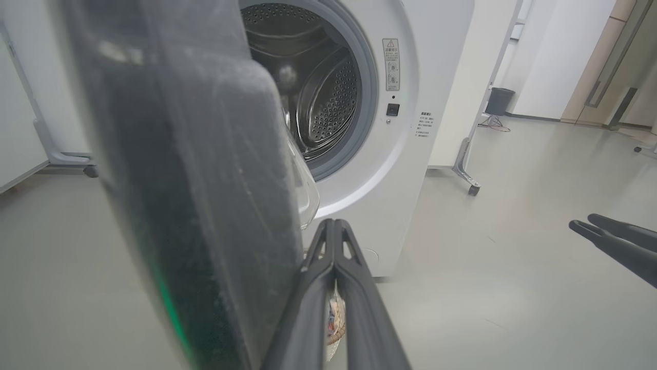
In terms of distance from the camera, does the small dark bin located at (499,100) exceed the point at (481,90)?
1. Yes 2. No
1.
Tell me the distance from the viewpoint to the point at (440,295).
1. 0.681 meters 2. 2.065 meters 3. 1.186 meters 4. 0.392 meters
1.
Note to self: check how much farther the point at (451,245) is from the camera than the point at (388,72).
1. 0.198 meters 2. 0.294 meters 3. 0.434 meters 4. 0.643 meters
3.
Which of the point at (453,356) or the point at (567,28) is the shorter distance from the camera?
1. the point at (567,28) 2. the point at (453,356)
2.
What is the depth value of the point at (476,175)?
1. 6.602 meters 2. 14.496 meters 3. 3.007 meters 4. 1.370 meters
4.
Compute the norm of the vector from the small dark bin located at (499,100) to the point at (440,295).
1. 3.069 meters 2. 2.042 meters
1.
